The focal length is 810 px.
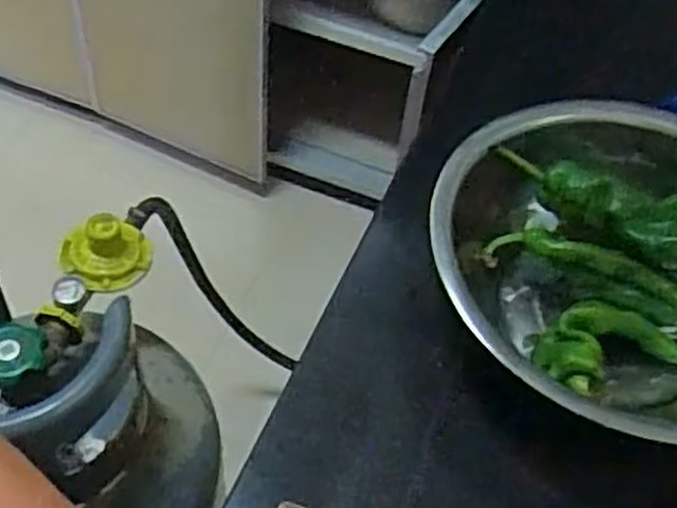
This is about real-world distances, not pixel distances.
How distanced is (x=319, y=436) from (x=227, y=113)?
119.5 cm

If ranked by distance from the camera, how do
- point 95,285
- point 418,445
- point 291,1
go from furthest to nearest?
point 291,1, point 95,285, point 418,445

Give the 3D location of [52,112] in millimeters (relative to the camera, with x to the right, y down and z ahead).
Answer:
(-593, -291, 1691)

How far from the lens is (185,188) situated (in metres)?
1.647

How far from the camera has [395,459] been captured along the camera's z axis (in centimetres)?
49.2

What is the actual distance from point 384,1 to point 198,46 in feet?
1.214

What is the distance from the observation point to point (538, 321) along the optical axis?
0.581 meters

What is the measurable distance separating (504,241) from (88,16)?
124.2 centimetres

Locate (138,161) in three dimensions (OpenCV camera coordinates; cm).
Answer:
(-40.8, -18.6, 166.1)

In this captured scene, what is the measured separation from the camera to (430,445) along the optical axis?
0.498 metres

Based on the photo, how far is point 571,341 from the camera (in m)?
0.522

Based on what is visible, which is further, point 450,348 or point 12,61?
point 12,61

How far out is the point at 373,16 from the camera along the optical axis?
4.493 feet

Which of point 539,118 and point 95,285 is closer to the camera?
point 539,118

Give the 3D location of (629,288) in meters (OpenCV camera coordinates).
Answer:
(0.194, 0.023, 0.544)

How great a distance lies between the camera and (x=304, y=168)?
1.609 m

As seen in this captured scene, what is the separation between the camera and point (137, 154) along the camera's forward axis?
1.660 m

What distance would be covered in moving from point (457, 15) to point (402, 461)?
522 mm

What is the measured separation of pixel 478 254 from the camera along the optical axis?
1.976 ft

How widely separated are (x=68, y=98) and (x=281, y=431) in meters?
1.356

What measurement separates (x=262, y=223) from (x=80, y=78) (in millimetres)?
465

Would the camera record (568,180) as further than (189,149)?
No

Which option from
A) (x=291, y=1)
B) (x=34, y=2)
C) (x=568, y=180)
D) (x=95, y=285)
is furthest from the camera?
(x=34, y=2)
